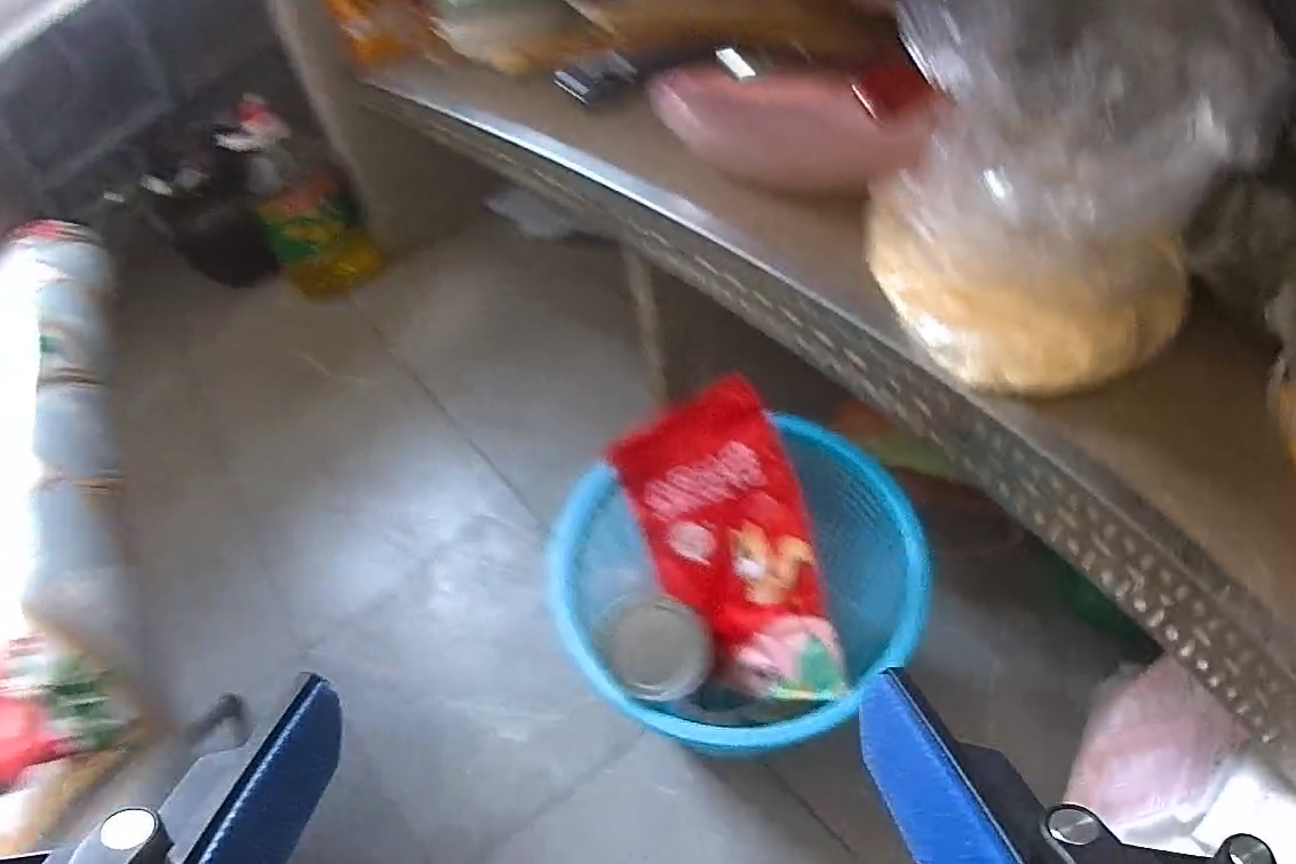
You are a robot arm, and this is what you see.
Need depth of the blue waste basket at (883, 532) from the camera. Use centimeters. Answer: 48.2
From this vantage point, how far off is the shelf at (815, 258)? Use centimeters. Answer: 40.9
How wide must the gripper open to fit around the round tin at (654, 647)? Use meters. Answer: 0.073
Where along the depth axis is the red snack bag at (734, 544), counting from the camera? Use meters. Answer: 0.456
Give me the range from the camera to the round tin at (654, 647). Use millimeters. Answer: 428
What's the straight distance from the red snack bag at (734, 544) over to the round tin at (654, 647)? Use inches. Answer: 3.4
